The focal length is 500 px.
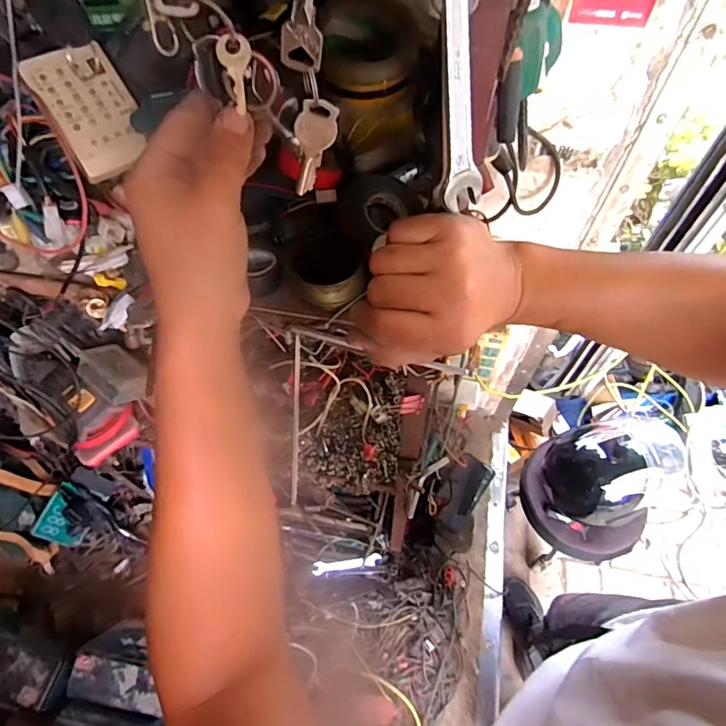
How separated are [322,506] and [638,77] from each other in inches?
35.19

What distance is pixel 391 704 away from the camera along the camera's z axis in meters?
0.948

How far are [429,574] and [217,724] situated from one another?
2.832 ft

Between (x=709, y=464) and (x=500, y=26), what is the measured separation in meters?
1.605

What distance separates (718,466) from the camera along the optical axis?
1.440 metres

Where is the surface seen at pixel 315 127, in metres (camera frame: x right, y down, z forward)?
(-0.026, -0.130, 0.276)

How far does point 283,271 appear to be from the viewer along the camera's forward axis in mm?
458

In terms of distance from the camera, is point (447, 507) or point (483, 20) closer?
point (483, 20)

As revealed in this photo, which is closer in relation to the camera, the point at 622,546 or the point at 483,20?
the point at 483,20

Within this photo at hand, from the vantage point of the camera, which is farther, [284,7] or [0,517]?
[0,517]

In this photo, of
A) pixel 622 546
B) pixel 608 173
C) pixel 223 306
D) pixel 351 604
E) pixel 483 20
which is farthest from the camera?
pixel 622 546

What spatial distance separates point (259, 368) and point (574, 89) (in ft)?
1.832

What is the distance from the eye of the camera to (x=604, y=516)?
1.145 metres

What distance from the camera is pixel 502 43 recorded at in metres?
0.236

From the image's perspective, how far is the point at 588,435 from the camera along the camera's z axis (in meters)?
1.169

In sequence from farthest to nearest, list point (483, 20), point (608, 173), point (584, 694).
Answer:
point (608, 173)
point (584, 694)
point (483, 20)

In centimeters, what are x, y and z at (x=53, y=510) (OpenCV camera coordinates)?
(-65.1, 30.9, 105.1)

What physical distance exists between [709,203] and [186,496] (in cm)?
89.7

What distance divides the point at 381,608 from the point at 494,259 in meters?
0.923

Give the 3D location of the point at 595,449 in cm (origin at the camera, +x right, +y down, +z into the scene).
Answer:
(54.1, 20.1, 116.4)

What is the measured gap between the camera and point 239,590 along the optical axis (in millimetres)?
310

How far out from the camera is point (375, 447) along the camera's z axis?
791 millimetres

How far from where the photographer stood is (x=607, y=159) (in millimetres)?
661
